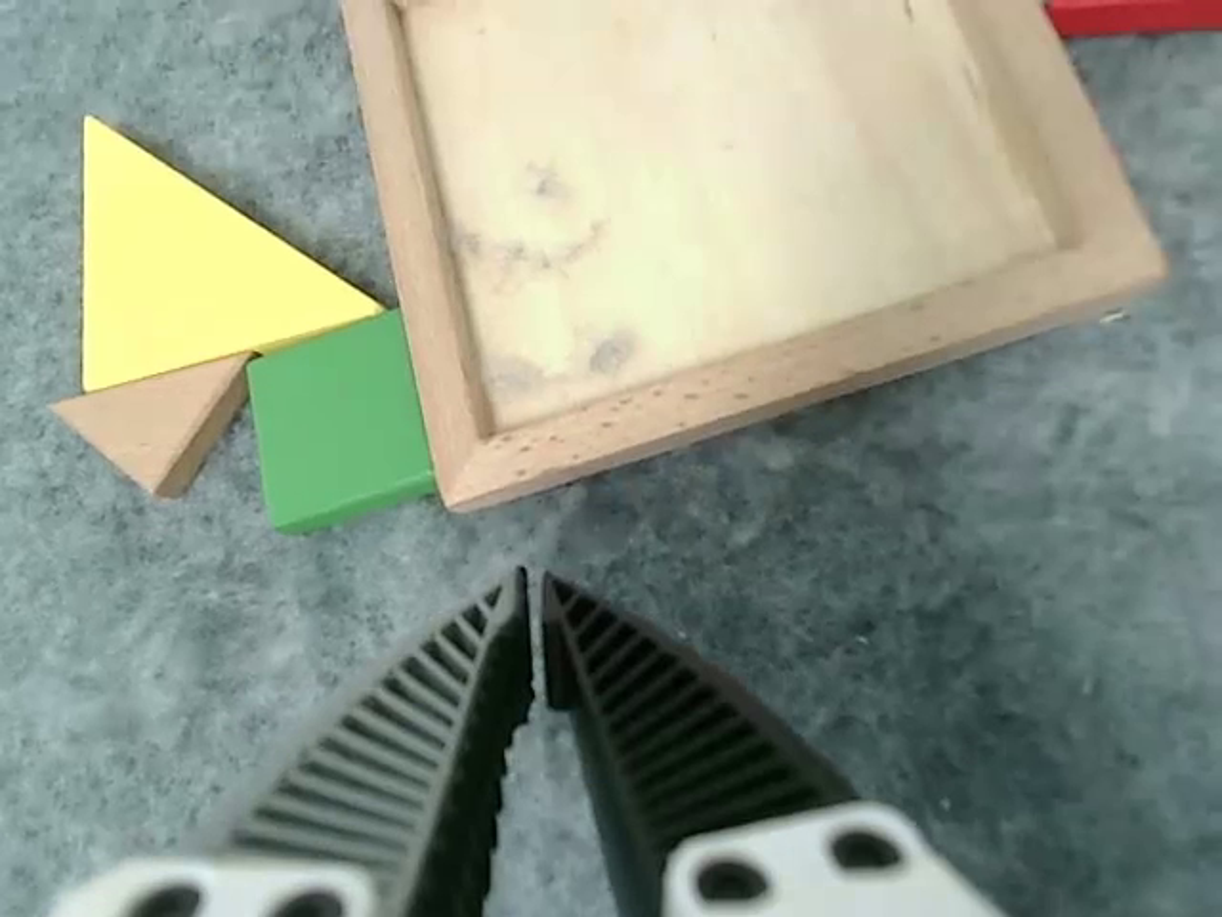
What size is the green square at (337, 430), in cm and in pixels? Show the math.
Real span ≈ 3.7 cm
Endpoints: (315, 334), (357, 514)
Apparent span = √((357 − 315)² + (514 − 334)²) = 185 px
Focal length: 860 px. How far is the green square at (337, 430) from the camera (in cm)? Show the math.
Depth = focal length × real span ÷ apparent span = 860 × 3.7 ÷ 185 = 17.2 cm
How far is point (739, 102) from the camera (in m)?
0.152
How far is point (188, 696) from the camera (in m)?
0.164
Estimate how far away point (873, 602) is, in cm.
13.4
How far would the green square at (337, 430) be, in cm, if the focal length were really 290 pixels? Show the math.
Depth = focal length × real span ÷ apparent span = 290 × 3.7 ÷ 185 = 5.8 cm
